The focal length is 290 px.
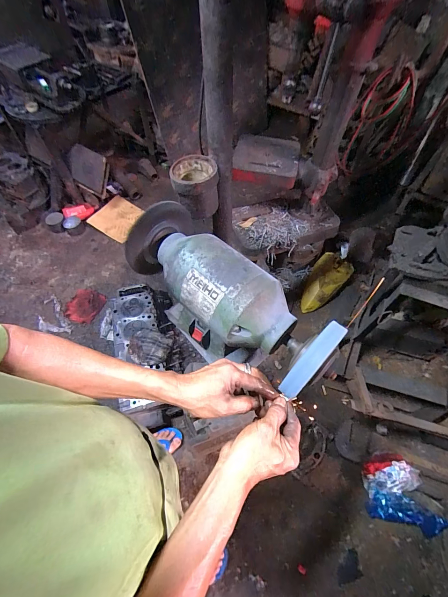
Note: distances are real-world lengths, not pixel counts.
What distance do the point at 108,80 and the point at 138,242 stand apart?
188.9cm

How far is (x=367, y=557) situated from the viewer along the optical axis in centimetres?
100.9

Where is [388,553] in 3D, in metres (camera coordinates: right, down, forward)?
(0.582, 0.904, 1.014)

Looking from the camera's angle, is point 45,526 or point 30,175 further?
point 30,175

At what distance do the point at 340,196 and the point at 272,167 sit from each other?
118.2 centimetres

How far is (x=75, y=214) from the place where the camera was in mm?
1862

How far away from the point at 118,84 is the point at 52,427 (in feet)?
7.05

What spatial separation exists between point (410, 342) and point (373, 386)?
36.5 centimetres

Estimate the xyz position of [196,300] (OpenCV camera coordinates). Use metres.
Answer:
(-0.042, 0.003, 0.439)

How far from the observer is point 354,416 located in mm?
1271

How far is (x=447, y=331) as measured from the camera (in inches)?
56.79

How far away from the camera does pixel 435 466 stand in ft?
3.80

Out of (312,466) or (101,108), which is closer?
(312,466)

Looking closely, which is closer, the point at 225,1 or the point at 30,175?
the point at 225,1

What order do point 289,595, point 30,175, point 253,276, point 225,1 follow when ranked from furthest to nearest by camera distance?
1. point 30,175
2. point 289,595
3. point 225,1
4. point 253,276

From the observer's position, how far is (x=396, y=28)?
5.389 ft

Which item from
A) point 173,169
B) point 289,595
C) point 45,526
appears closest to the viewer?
point 45,526

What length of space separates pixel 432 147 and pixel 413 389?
1.73m

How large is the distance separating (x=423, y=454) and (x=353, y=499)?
38.0cm

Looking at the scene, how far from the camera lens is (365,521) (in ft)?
3.48

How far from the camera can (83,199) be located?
6.366ft

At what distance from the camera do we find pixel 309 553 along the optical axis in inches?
40.33

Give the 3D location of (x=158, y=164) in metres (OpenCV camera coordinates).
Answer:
(-0.514, -1.062, 2.293)
